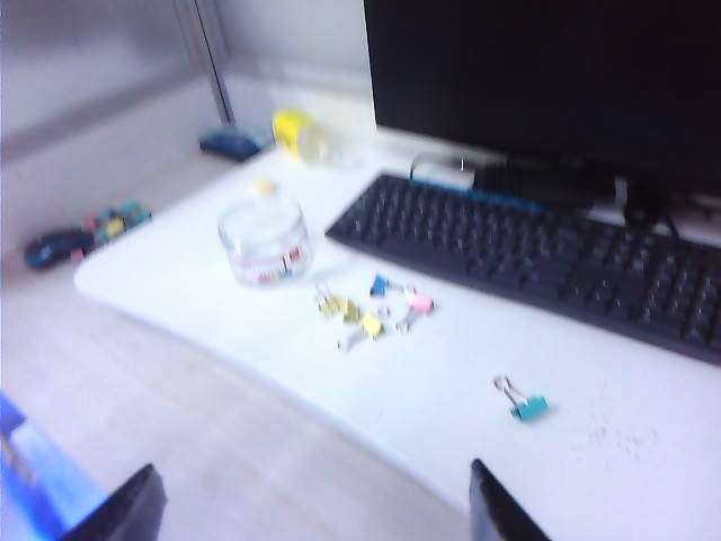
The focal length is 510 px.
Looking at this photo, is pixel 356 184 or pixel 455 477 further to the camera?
pixel 356 184

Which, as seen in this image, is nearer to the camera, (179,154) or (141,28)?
(141,28)

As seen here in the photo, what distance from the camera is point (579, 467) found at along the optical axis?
0.387 m

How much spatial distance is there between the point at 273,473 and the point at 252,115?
74.2 centimetres

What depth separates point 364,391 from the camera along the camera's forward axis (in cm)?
46.4

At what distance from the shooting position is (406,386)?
46.4 centimetres

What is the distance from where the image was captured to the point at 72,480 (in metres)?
0.502

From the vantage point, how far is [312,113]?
906 mm

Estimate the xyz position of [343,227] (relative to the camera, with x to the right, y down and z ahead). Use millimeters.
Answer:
(-30, -52, 638)

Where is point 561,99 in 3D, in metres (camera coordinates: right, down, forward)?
(0.202, -0.176, 0.535)

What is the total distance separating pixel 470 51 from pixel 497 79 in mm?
43

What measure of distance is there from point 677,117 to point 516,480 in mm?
359

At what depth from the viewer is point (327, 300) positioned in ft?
1.844

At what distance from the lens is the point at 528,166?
675 mm

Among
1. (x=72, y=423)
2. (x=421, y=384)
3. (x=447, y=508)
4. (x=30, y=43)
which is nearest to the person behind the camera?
(x=447, y=508)

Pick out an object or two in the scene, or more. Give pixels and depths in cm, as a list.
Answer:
- blue clip (380, 285): 56.6 cm

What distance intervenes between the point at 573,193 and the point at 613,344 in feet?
0.736

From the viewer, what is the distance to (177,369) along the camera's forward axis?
58.6cm
